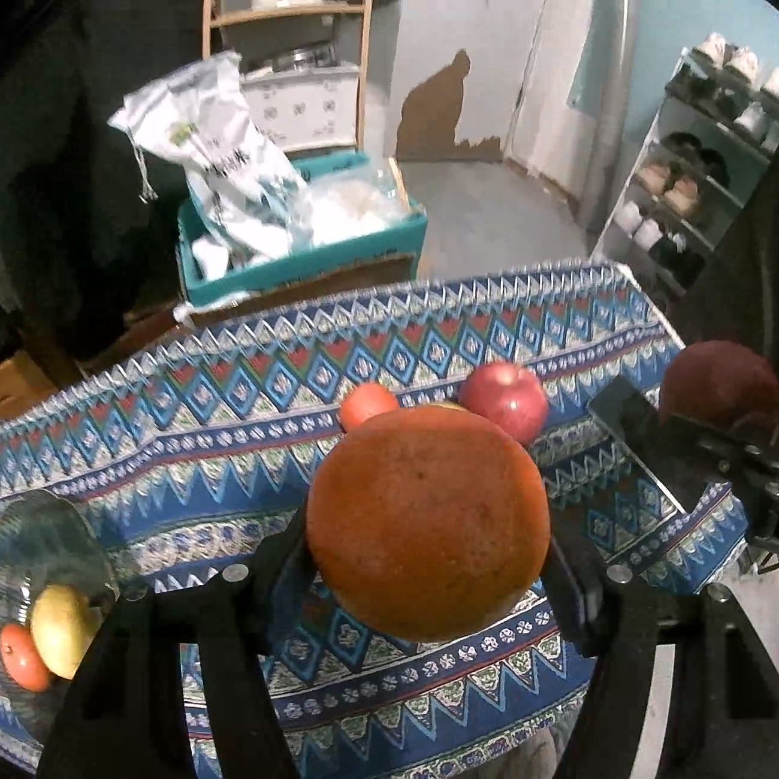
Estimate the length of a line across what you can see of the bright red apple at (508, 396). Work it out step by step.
Physical span ≈ 6.9 cm
Endpoints: (471, 372), (546, 420)
Span in the image = sqrt((546 - 471)^2 + (420 - 372)^2) = 89 px
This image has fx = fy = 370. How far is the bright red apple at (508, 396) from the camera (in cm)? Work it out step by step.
Depth = focal length * physical span / span in the image = 370 * 6.9 / 89 = 28.7 cm
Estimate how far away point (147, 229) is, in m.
0.392
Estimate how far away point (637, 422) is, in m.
0.335
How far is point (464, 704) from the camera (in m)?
0.184
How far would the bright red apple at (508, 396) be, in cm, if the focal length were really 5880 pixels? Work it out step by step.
Depth = focal length * physical span / span in the image = 5880 * 6.9 / 89 = 455.9 cm
